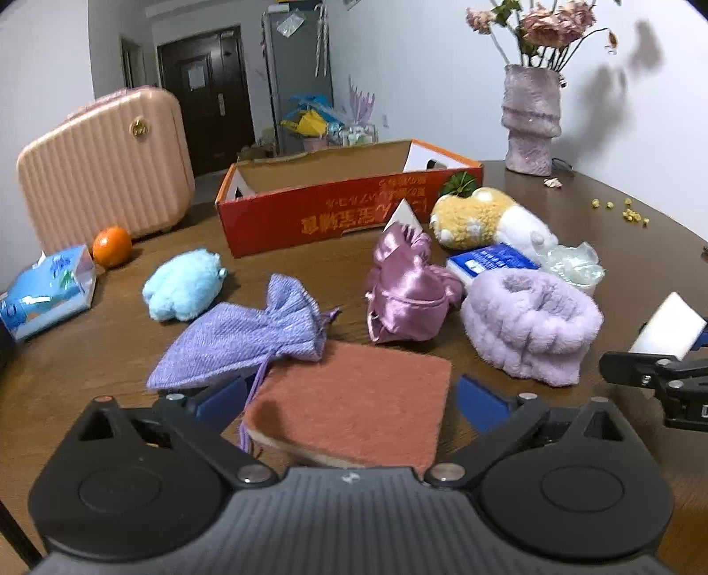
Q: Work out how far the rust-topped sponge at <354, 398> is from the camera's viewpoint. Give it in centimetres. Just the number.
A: 15.7
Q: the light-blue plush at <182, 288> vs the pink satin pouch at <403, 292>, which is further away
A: light-blue plush
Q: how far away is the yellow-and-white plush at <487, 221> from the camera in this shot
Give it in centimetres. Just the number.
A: 31.6
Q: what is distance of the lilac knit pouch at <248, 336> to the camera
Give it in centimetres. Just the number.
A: 17.8
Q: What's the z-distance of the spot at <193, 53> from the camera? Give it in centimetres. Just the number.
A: 318.8
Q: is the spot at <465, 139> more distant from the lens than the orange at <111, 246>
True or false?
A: True
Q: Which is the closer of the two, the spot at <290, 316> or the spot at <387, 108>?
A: spot at <290, 316>
